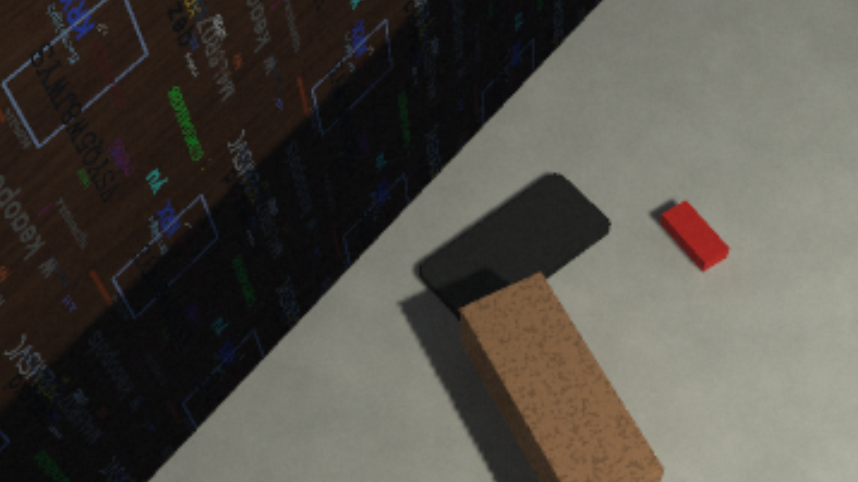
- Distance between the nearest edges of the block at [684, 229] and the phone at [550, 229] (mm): 42 mm
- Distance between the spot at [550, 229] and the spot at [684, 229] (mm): 111 mm
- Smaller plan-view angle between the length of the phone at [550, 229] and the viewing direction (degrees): 57 deg
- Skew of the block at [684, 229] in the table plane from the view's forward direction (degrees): 27 deg
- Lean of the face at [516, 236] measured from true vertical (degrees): 90 deg
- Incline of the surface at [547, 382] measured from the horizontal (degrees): 0 deg
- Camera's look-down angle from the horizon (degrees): 58 deg
